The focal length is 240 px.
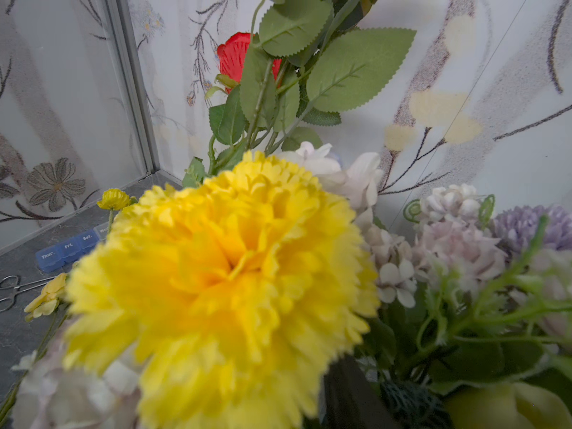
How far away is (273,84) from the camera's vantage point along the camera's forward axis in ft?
0.562

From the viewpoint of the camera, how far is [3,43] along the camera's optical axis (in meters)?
0.340

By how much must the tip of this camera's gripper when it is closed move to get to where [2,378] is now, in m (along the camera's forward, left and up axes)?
(0.200, 0.362, -0.149)

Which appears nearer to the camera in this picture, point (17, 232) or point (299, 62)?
point (299, 62)

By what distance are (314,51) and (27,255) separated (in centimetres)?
56.1

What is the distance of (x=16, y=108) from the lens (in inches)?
15.00

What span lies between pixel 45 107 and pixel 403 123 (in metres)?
0.608

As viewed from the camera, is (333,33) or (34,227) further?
(34,227)

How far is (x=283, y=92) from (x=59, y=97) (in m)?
0.500

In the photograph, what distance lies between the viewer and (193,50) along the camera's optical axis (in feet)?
1.376

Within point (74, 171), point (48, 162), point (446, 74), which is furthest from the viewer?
point (74, 171)

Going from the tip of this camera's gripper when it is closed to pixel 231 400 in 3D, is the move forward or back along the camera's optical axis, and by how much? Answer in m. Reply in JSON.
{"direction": "back", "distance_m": 0.047}

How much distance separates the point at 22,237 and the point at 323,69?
65.2 centimetres

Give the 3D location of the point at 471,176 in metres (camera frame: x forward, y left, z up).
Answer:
(0.333, -0.244, 0.047)

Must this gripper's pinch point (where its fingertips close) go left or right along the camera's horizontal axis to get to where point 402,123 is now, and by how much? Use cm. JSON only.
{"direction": "right", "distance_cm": 16.4}

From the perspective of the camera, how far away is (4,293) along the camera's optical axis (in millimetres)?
363

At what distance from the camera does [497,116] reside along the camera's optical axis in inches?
11.51

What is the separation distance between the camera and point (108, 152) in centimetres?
53.3

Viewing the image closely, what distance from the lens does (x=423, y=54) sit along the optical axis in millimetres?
293

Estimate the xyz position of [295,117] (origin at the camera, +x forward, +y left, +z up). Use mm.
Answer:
(184, -7, 70)

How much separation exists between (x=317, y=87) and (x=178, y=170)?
1.733 ft

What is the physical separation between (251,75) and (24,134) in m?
0.504

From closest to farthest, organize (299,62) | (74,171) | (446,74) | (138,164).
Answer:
(299,62), (446,74), (74,171), (138,164)

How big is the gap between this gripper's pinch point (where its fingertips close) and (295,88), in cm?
15.6

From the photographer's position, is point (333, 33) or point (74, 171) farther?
point (74, 171)

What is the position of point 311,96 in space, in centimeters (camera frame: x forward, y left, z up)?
(17.3, -1.8, 7.9)

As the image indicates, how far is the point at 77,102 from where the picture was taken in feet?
1.472
